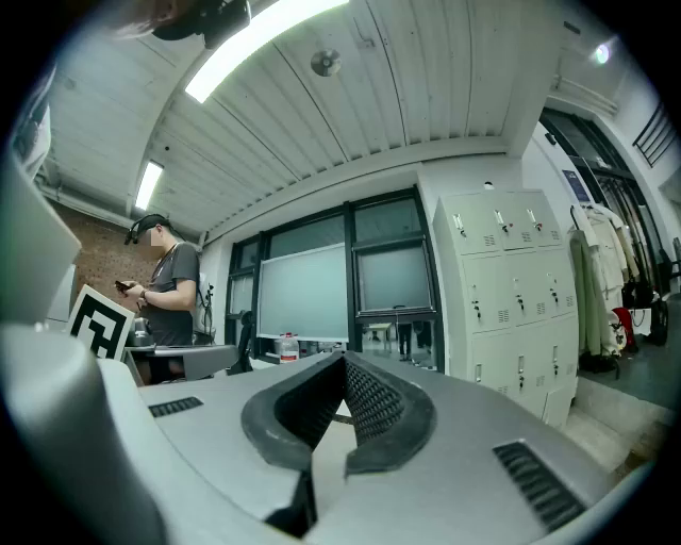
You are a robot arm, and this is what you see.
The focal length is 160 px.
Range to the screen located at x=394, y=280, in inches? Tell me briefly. The screen located at x=394, y=280 has a depth from the camera of 68.3 in.
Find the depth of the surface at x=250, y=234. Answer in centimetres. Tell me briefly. In camera coordinates, the surface at x=250, y=234 has a depth of 274.4 cm.
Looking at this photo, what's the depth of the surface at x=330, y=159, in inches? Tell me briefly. The surface at x=330, y=159 lies at roughly 68.3 in from the camera.
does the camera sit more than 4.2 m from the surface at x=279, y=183 No
